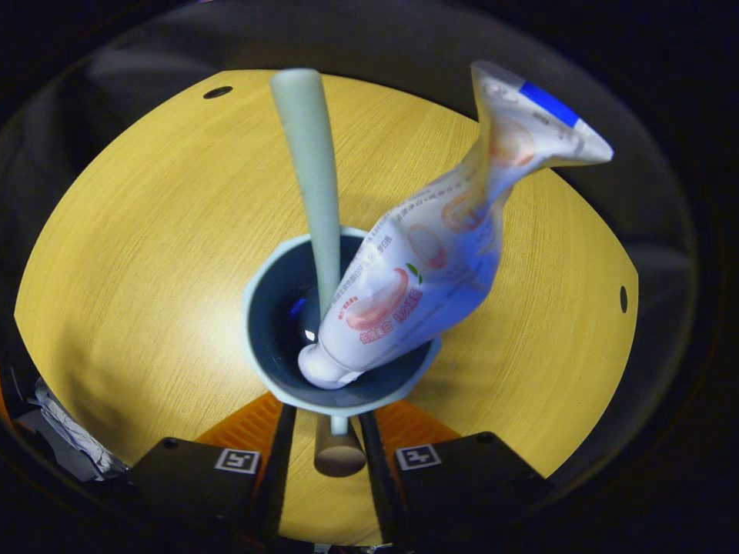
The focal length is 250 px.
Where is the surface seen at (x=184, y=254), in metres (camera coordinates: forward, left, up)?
(0.151, 0.142, 0.022)

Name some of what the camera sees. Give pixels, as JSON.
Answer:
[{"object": "toothbrush", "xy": [312, 169]}, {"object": "toothpaste", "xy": [439, 254]}, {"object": "cup", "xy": [270, 308]}]

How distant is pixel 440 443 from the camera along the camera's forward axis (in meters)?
0.068

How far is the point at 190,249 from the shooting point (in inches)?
6.02

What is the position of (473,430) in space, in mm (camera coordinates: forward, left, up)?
(168, -104, -154)

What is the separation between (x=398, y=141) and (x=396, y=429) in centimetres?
27.4

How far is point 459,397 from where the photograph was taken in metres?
0.172

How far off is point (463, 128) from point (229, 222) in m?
0.324

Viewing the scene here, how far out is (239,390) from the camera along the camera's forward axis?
136 millimetres

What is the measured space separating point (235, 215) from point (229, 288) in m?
0.068

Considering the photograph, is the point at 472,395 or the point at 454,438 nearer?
the point at 454,438

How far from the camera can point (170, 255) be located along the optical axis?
14.8 cm

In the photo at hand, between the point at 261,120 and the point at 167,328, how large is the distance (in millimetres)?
255

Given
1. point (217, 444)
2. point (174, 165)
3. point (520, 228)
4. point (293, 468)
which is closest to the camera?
point (217, 444)

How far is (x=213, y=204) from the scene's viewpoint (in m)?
0.166

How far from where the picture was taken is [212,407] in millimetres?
127

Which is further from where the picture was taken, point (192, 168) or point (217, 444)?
point (192, 168)

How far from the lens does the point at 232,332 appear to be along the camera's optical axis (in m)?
0.147
